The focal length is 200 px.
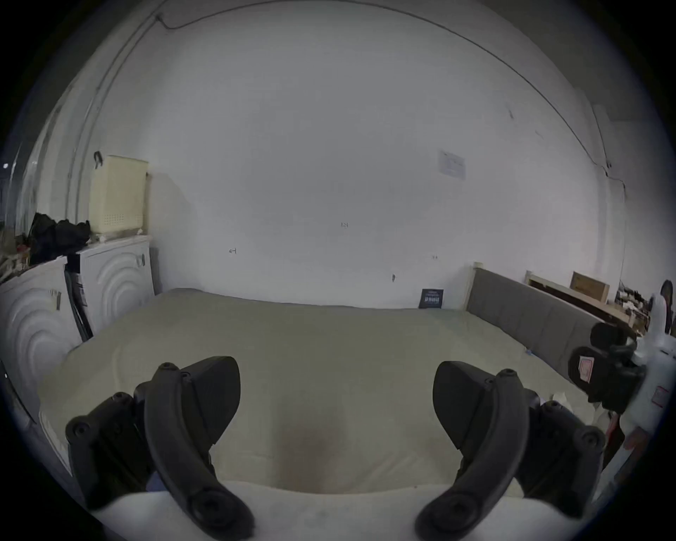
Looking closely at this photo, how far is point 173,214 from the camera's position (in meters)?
0.967

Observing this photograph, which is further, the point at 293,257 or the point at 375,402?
the point at 293,257

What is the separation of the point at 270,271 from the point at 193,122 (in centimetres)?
114.7

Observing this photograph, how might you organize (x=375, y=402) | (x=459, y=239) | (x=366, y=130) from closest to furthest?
(x=375, y=402)
(x=366, y=130)
(x=459, y=239)

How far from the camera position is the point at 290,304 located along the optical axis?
107.9cm

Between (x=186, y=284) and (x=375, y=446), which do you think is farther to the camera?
(x=186, y=284)

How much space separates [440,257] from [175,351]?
1474 mm

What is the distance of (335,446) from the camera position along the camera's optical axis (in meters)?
0.329

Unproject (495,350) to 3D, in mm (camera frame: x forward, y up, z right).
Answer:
(681, -363, 713)

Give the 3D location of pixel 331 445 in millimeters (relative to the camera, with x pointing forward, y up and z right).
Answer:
(333, -386, -16)

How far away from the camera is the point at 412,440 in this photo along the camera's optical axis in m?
0.346

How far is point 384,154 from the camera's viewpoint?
1.016m

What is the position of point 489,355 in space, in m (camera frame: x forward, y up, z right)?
(0.662, -0.367, 0.661)

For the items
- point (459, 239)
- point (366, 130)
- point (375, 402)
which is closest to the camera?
point (375, 402)

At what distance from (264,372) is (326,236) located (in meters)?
0.774

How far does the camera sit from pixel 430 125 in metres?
0.983

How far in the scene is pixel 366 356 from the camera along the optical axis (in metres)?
0.690

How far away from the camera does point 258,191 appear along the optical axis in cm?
100.2

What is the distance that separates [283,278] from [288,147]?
75.6 cm

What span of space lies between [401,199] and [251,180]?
2.849 ft

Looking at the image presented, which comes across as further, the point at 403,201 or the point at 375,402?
the point at 403,201

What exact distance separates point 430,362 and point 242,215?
3.854ft

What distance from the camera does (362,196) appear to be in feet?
3.503
